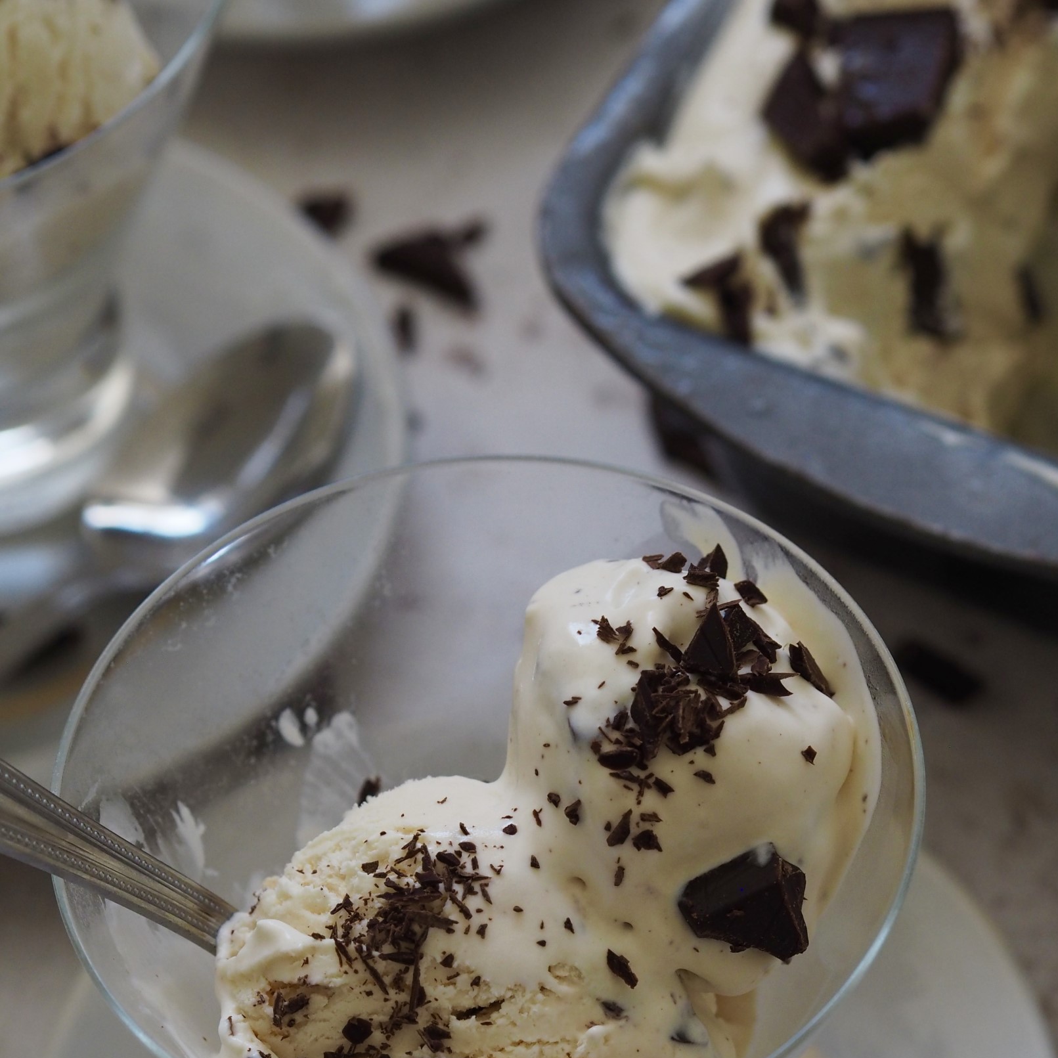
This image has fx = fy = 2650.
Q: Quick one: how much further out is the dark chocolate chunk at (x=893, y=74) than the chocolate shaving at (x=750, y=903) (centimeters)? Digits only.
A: 13.0
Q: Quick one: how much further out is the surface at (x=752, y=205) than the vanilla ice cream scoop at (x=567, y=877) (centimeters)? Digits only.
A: 11.8
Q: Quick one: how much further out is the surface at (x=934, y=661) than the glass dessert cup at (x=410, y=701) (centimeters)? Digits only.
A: 8.4
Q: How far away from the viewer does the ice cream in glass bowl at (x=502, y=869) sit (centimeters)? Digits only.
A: 33.1
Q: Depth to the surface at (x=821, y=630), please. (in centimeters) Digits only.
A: 34.1
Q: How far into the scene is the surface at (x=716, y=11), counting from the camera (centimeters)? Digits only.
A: 46.3
